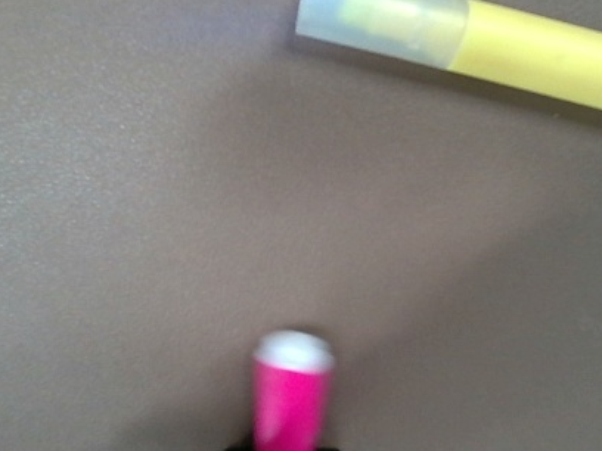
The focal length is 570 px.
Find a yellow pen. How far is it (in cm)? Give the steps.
Pixel: (348, 6)
Edges: (542, 93), (560, 22)
Apparent size = sqrt((560 - 542)^2 + (93 - 22)^2) = 73 px
Actual size: about 1.5 cm
Distance = focal length * actual size / apparent size = 570 * 1.5 / 73 = 11.7 cm
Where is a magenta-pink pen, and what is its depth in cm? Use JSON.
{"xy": [294, 360], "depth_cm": 14.0}
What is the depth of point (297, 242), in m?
0.14
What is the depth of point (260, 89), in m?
0.13
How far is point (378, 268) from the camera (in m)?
0.15
